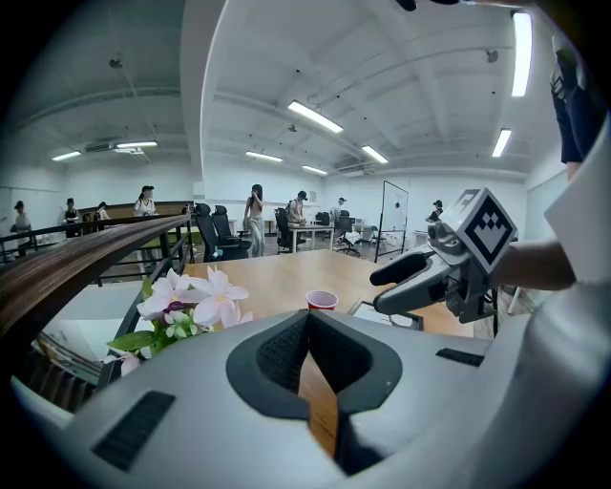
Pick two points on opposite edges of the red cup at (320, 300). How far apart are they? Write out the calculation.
Physical size ≈ 7.7 cm
Edge pixels: (305, 300), (337, 300)
Apparent size = 337 - 305 = 32 px
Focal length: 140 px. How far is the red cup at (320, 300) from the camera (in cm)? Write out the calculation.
Distance = focal length × physical size / apparent size = 140 × 7.7 / 32 = 33.7 cm
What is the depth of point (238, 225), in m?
5.281
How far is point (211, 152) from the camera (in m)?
4.146
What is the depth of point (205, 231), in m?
1.601
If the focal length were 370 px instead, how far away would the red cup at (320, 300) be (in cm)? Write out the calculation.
Distance = focal length × physical size / apparent size = 370 × 7.7 / 32 = 89.0 cm
